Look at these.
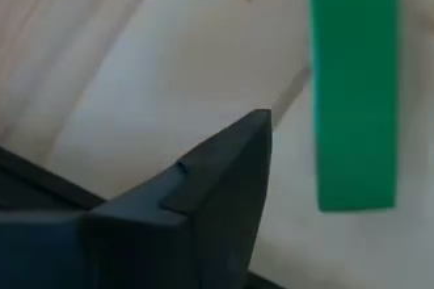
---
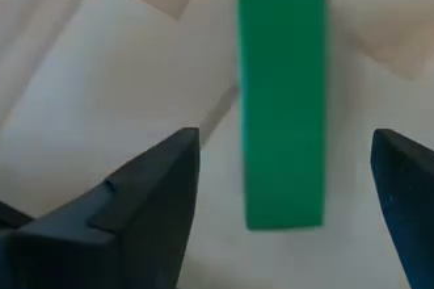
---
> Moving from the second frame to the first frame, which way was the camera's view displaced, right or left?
left
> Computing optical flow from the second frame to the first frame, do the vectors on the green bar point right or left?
right
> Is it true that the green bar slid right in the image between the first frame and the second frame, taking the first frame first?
no
